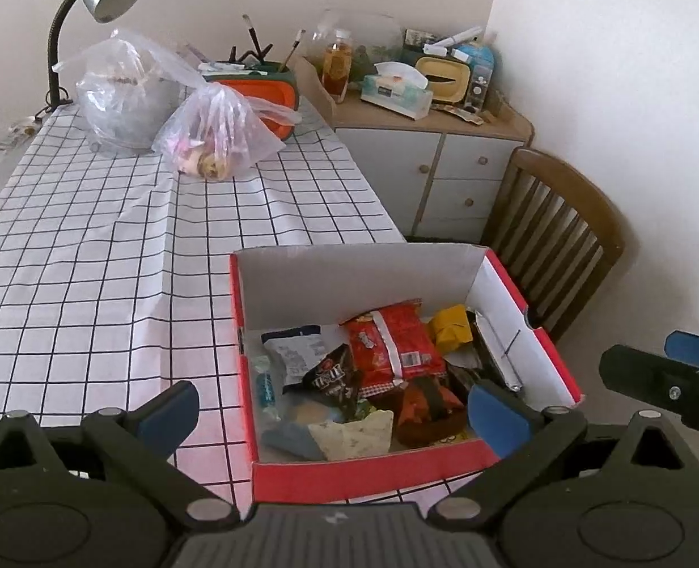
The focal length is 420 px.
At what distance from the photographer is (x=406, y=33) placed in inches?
42.03

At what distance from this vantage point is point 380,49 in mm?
1043

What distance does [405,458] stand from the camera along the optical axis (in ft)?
0.866

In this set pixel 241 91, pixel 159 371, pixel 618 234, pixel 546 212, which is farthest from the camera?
pixel 546 212

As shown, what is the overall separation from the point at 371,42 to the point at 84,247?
3.053 ft

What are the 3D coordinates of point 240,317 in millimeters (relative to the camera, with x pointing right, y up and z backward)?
(-86, -27, -326)

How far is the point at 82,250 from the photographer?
1.588 feet

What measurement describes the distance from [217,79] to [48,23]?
59.0cm

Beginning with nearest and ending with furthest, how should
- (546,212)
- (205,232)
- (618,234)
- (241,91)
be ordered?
1. (205,232)
2. (241,91)
3. (618,234)
4. (546,212)

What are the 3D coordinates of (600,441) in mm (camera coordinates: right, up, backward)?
(56, -35, -78)

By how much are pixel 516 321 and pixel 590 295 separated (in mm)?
599

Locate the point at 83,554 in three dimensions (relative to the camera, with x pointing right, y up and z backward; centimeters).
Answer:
(-3.7, -3.8, -4.2)

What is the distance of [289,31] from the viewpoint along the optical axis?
3.194 ft

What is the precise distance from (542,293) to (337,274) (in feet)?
2.668

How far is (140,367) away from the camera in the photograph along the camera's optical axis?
381 mm

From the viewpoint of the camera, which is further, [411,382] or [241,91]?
[241,91]

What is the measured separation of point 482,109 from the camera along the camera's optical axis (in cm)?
112.8

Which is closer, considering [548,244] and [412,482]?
[412,482]

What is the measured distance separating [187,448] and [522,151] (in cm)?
105.9

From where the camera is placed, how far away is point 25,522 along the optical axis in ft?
0.144

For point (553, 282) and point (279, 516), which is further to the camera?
point (553, 282)

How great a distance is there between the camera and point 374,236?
2.020 ft

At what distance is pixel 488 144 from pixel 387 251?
2.540 ft
